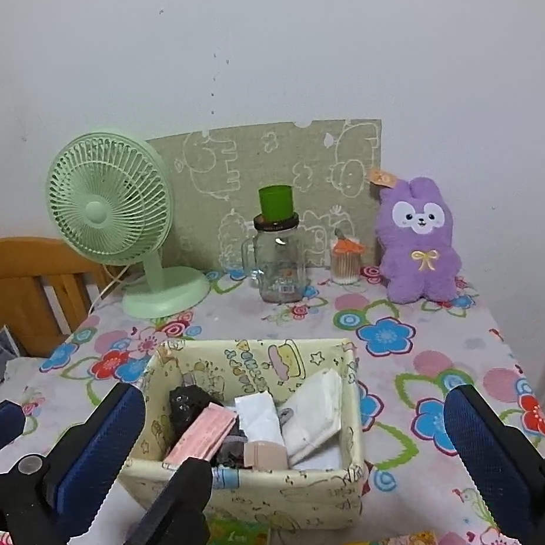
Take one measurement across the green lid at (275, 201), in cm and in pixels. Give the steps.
True span ≈ 5.5 cm
Edge pixels: (274, 185), (277, 221)
Apparent span = sqrt((277 - 274)^2 + (221 - 185)^2) = 36 px
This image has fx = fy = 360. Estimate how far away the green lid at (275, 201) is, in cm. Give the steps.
Depth = focal length * true span / apparent span = 360 * 5.5 / 36 = 55.0 cm
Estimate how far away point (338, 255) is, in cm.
61.9
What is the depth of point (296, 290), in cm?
59.4
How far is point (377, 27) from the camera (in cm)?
50.1
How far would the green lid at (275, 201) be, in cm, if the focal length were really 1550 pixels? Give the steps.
Depth = focal length * true span / apparent span = 1550 * 5.5 / 36 = 236.8 cm
